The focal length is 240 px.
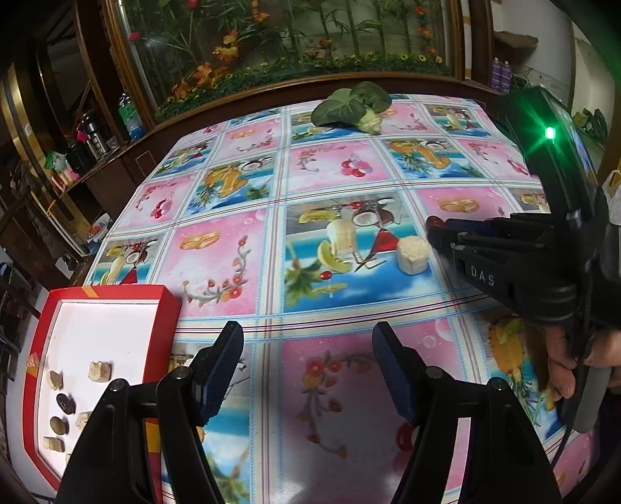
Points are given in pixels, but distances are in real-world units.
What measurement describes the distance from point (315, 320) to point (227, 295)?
0.081 metres

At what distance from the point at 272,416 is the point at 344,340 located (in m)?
0.073

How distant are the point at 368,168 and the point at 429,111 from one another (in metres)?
0.289

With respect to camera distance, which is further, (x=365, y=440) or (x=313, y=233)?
(x=313, y=233)

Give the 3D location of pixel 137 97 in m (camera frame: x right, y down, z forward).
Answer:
(-0.958, -0.930, 0.834)

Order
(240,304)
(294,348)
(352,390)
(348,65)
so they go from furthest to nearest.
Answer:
(348,65) → (240,304) → (294,348) → (352,390)

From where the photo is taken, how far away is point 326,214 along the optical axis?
23.9cm

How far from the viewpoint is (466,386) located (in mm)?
66

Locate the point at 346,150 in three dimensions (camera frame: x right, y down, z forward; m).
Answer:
(0.057, -0.166, 0.323)

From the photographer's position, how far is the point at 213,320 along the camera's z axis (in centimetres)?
18.5

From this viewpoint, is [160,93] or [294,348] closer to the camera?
[294,348]

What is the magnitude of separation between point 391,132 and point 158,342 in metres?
0.438

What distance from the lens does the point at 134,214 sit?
31.8 centimetres

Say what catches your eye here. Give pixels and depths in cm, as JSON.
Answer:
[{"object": "fruit-print cloth", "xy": [333, 166], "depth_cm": 29.8}, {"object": "chunk", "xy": [413, 255], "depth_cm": 16.5}, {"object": "leafy green vegetable", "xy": [357, 104], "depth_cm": 32.3}, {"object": "red box", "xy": [165, 310], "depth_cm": 17.4}]

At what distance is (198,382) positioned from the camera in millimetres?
70

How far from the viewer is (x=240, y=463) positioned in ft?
0.364

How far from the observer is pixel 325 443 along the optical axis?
0.116 metres

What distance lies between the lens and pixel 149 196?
1.133 feet
